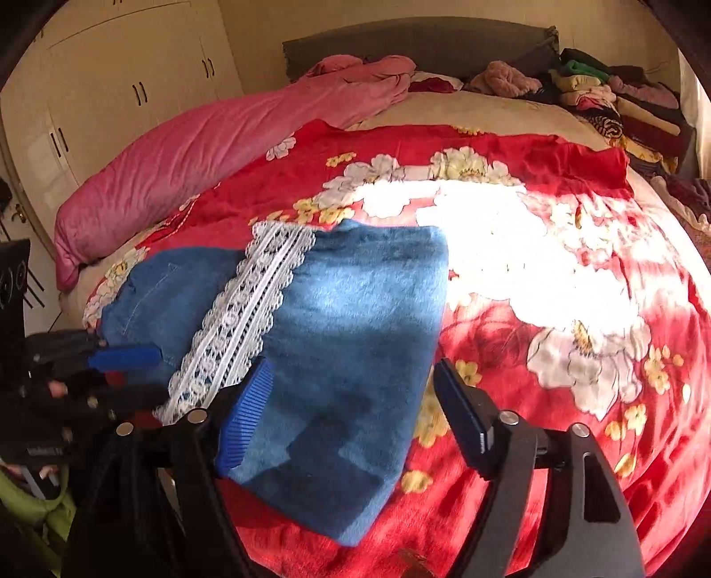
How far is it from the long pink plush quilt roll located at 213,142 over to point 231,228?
They're about 0.321 metres apart.
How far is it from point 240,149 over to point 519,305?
They're about 0.630 metres apart.
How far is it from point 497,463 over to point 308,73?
They're about 1.512 metres apart.
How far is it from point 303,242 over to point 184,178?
They're about 0.461 metres apart.
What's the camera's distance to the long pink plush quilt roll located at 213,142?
Around 0.497 metres.
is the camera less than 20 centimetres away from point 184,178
No
